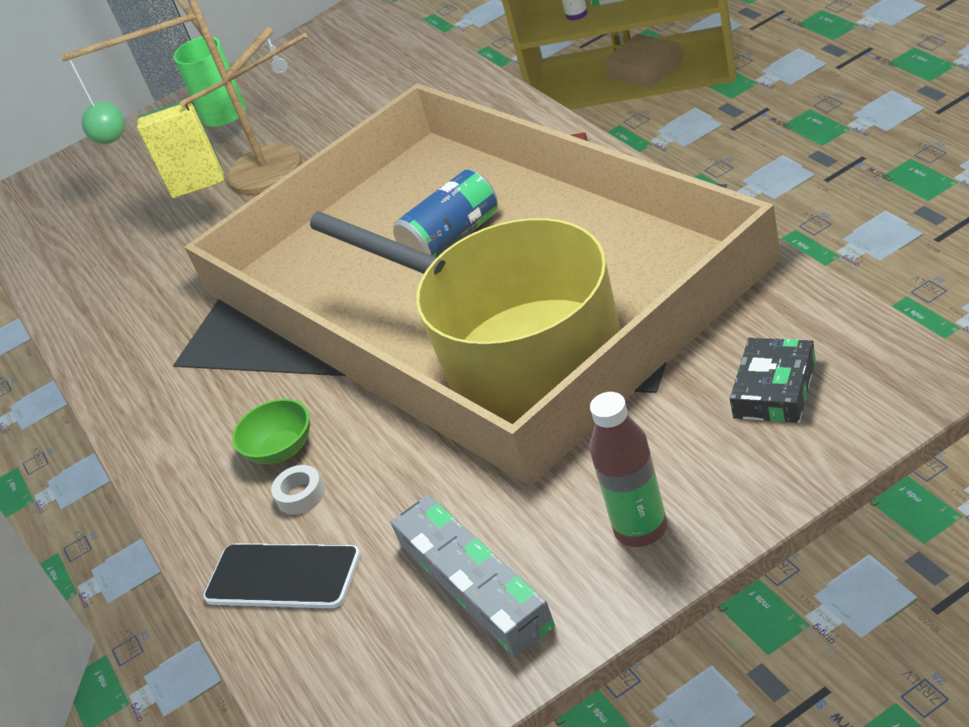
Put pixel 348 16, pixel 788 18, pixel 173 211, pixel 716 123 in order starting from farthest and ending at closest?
pixel 788 18
pixel 716 123
pixel 348 16
pixel 173 211

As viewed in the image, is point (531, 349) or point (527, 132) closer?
point (531, 349)

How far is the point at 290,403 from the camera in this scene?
147.0cm

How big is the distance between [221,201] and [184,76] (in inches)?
7.34

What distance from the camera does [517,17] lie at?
3.384m

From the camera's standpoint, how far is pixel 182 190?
1761 mm

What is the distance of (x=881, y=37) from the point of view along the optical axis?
3.364 m

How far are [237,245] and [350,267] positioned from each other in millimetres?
156

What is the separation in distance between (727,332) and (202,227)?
78.3cm

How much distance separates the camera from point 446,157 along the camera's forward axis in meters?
1.812

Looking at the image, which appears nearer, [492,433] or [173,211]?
[492,433]

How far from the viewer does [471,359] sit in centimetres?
134.7

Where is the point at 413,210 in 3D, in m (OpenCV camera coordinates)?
(-0.086, -0.183, 1.618)

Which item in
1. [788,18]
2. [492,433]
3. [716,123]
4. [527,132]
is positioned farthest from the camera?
[788,18]

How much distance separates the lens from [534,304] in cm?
152.6

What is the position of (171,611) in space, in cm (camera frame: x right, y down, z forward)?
(-58.6, 46.4, 252.9)

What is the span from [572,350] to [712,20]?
252.2cm

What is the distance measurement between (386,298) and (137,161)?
24.61 inches

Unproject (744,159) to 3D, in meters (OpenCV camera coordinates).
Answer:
(0.602, -0.473, 3.130)

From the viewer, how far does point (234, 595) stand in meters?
1.309

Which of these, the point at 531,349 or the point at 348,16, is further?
the point at 348,16

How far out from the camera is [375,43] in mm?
2120

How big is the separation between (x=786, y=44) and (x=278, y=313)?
227.4cm
